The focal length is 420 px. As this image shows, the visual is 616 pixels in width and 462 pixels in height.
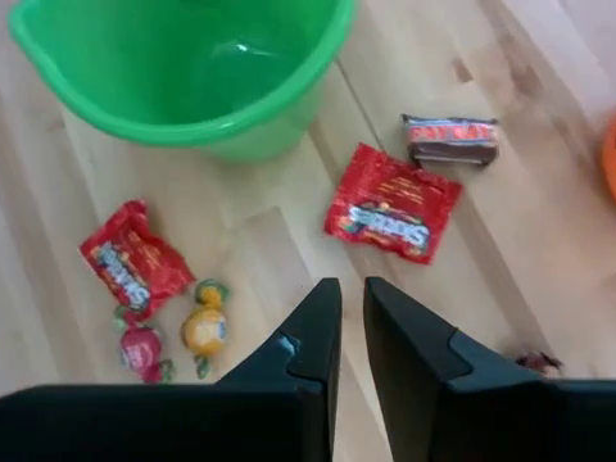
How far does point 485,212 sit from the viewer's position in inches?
11.74

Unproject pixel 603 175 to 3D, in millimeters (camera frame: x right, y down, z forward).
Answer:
(213, -40, 292)

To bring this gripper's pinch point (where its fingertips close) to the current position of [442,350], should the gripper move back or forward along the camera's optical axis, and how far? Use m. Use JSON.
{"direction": "back", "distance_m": 0.042}

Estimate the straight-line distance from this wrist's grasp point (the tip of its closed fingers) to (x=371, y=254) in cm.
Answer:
19.7

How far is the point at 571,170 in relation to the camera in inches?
11.61

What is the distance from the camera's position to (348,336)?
0.298 meters

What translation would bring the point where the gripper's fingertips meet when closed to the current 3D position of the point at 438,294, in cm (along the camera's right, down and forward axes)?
(7.8, 2.7, 18.6)

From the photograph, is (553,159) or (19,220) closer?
(553,159)

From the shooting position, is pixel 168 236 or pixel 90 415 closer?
pixel 90 415

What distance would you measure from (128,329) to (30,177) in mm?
159

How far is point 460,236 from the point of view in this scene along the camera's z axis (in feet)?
0.978

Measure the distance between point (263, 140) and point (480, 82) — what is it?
0.173 m

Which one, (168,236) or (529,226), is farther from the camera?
(168,236)

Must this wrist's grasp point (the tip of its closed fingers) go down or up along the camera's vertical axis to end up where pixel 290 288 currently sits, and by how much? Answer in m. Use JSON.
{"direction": "down", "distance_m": 0.024}

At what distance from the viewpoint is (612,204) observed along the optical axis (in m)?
0.289

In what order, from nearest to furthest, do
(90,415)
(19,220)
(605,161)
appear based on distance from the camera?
(90,415), (605,161), (19,220)

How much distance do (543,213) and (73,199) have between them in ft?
1.173

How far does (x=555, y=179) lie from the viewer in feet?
0.969

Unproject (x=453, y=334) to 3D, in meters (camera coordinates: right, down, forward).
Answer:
(0.026, 0.018, 0.073)

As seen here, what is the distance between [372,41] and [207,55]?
13.0 centimetres

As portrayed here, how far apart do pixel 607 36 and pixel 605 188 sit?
11.8 cm

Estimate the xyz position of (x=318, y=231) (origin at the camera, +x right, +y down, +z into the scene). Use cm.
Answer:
(0.8, 0.0, 31.0)

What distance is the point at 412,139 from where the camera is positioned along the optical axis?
0.292m

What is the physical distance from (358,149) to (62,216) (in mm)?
238

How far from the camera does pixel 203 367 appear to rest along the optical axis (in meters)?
0.301

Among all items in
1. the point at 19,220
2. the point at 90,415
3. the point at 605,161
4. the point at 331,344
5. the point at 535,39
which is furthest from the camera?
the point at 19,220

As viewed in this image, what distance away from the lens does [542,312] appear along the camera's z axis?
28.5 centimetres
